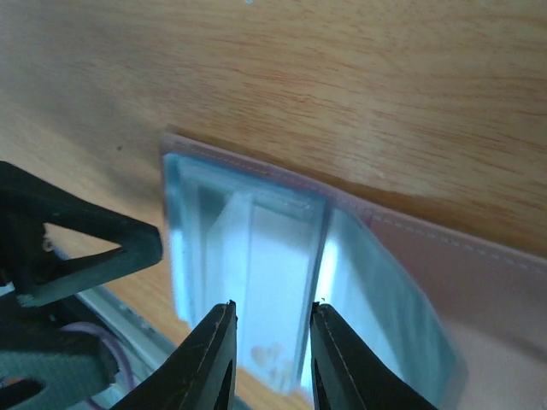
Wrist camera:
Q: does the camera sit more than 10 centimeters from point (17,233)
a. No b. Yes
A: b
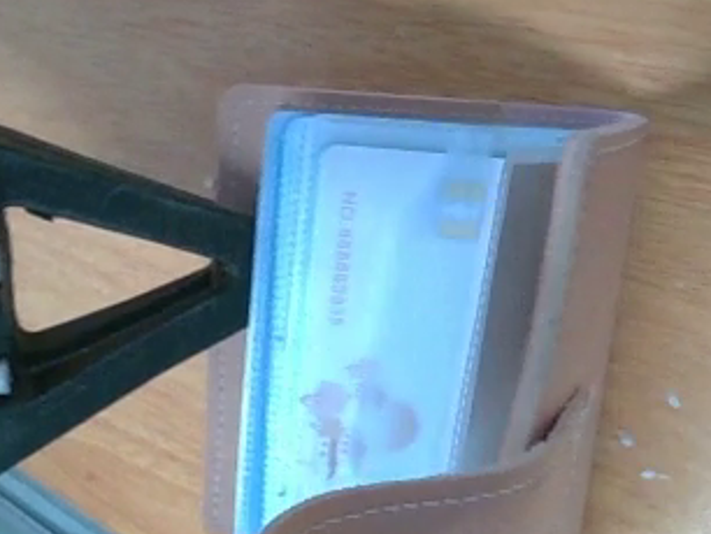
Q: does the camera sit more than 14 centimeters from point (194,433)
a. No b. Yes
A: b
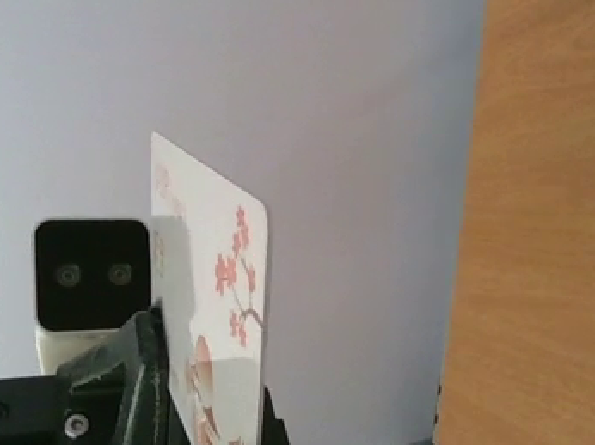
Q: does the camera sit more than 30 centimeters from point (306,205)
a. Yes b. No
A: a
